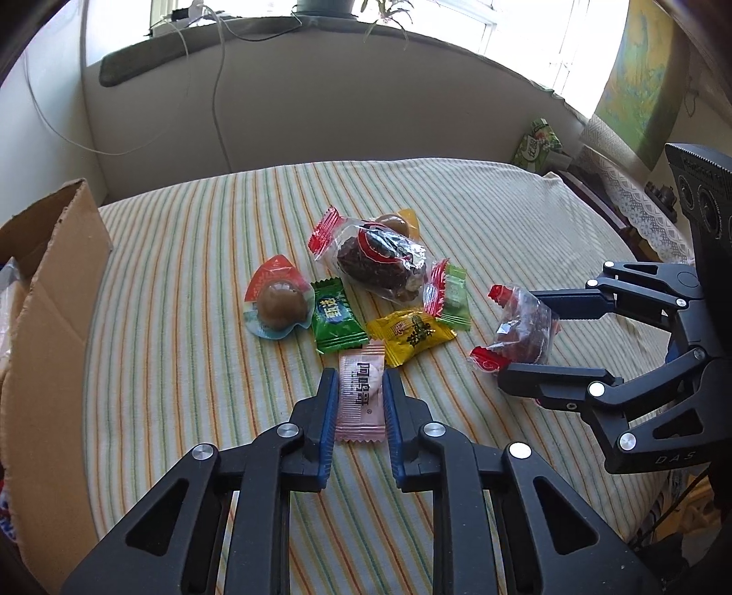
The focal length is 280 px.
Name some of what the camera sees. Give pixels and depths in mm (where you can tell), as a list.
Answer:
- wrapped brown egg [279, 304]: 133 mm
- green candy [336, 323]: 138 mm
- pale green sachet [452, 295]: 165 mm
- pink candy packet [362, 398]: 117 mm
- yellow candy [411, 336]: 139 mm
- large clear fruit packet [380, 264]

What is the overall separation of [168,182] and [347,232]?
557 mm

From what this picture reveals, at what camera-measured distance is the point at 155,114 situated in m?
0.337

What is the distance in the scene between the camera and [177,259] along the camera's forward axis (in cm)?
15.7

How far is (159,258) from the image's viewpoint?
0.155 metres

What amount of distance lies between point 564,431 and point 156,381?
224 millimetres

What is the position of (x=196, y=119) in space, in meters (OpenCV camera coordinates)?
(-0.317, -0.358, 0.388)

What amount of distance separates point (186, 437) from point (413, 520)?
10.4 centimetres

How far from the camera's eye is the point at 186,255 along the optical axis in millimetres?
159

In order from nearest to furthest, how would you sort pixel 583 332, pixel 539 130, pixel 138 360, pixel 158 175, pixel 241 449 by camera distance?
pixel 241 449 < pixel 138 360 < pixel 583 332 < pixel 158 175 < pixel 539 130

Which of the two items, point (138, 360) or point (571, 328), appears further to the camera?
point (571, 328)

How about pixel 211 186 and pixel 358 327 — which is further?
pixel 211 186

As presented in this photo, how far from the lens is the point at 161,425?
98mm

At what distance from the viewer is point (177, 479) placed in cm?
5.2

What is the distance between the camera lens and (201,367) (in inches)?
4.72

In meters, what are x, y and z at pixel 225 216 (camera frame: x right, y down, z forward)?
(-0.101, -0.066, 0.187)

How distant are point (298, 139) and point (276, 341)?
53.5 cm

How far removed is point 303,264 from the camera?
170 millimetres
